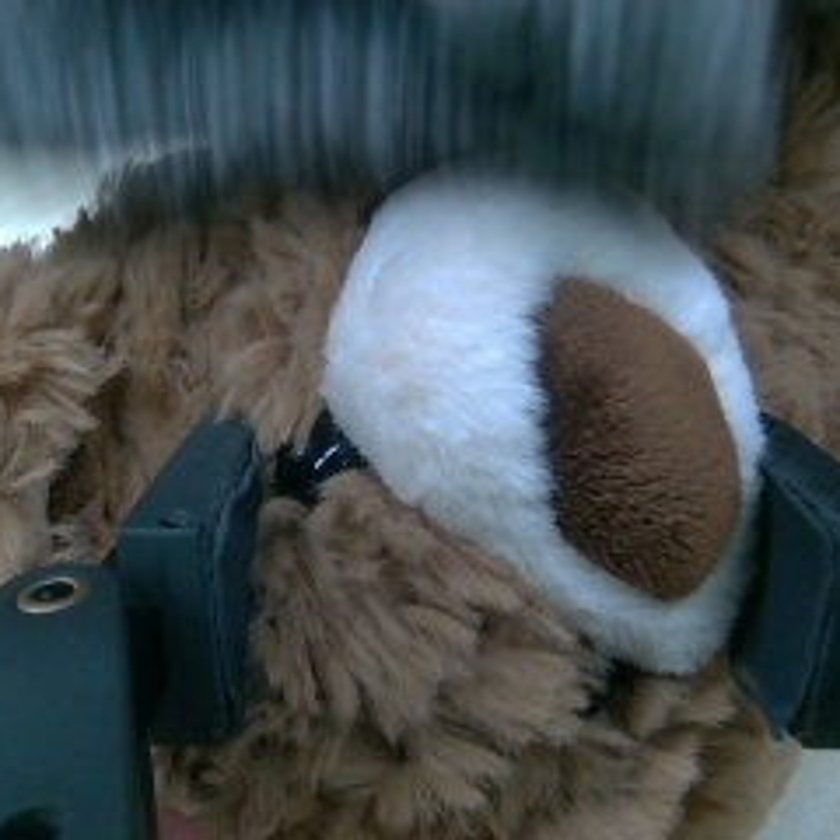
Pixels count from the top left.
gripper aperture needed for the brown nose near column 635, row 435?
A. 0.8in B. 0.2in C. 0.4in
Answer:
A.
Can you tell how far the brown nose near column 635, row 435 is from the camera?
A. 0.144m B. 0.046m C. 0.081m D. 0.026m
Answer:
C.
